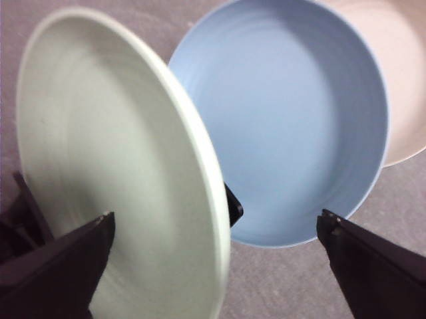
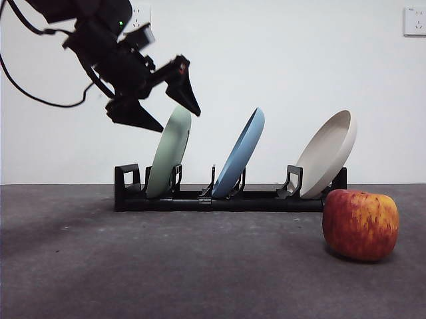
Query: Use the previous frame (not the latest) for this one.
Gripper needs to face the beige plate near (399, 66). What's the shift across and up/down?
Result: 0.193 meters right / 0.052 meters up
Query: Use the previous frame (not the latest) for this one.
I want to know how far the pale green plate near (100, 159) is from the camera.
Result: 0.199 meters
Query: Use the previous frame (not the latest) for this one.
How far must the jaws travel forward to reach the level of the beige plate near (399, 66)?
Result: 0.222 meters
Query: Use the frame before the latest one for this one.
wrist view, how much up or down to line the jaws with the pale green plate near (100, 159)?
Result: 0.002 meters up
